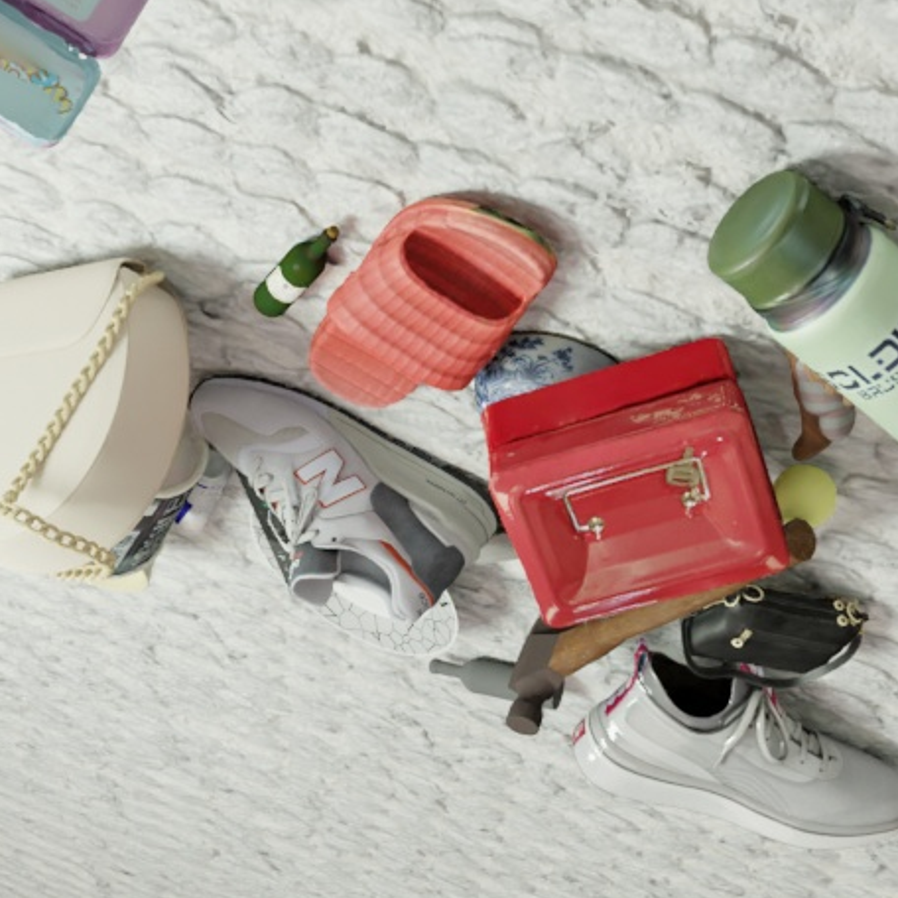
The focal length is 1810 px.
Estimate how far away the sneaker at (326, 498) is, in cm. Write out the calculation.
Edges: (190, 399), (482, 553)
Real size parallel to the image plane ≈ 23.2 cm
Apparent size = sqrt((482 - 190)^2 + (553 - 399)^2) = 330 px
Depth = focal length * real size / apparent size = 1810 * 23.2 / 330 = 127.2 cm
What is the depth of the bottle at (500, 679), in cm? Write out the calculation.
Edges: (429, 663), (563, 691)
Real size parallel to the image plane ≈ 11.2 cm
Apparent size = sqrt((563 - 429)^2 + (691 - 663)^2) = 137 px
Depth = focal length * real size / apparent size = 1810 * 11.2 / 137 = 148.0 cm
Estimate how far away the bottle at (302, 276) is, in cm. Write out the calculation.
Edges: (337, 225), (260, 312)
Real size parallel to the image plane ≈ 7.3 cm
Apparent size = sqrt((337 - 260)^2 + (312 - 225)^2) = 116 px
Depth = focal length * real size / apparent size = 1810 * 7.3 / 116 = 113.9 cm
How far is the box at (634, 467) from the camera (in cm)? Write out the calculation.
Edges: (503, 524), (762, 449)
Real size parallel to the image plane ≈ 16.1 cm
Apparent size = sqrt((762 - 503)^2 + (524 - 449)^2) = 270 px
Depth = focal length * real size / apparent size = 1810 * 16.1 / 270 = 107.9 cm
